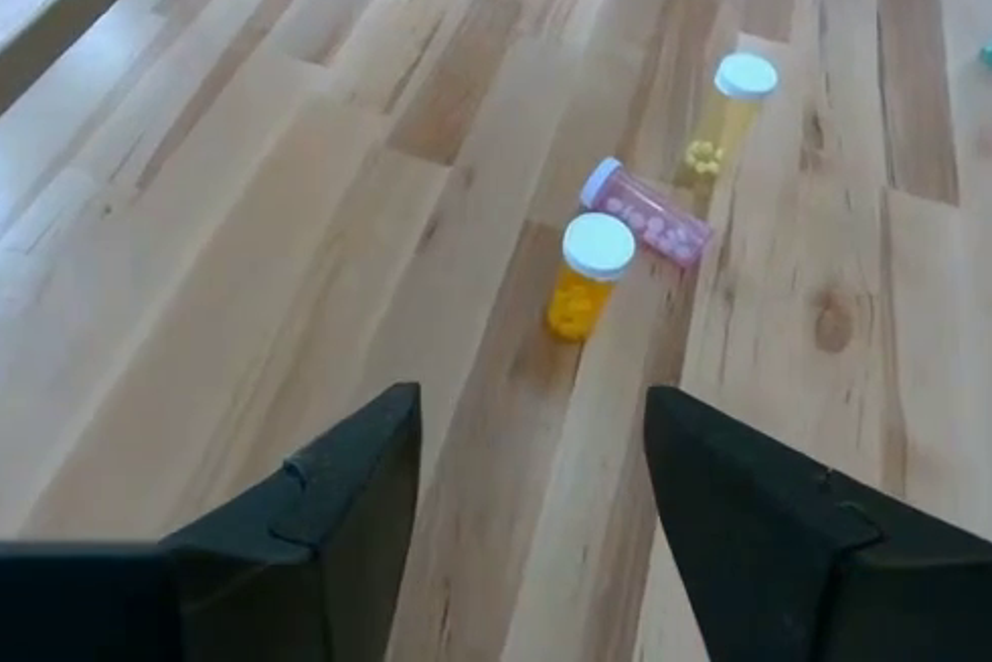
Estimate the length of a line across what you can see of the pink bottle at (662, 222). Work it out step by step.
Physical size ≈ 6.4 cm
Edges: (589, 176), (703, 247)
Size in pixels = √((703 − 589)² + (247 − 176)²) = 134 px
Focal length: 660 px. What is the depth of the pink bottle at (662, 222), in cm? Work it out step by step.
Depth = focal length × physical size ÷ size in pixels = 660 × 6.4 ÷ 134 = 31.5 cm
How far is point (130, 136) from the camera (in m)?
0.338
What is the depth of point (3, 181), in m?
0.316
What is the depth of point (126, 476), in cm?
25.1
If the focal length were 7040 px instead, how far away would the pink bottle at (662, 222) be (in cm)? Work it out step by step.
Depth = focal length × physical size ÷ size in pixels = 7040 × 6.4 ÷ 134 = 336.2 cm
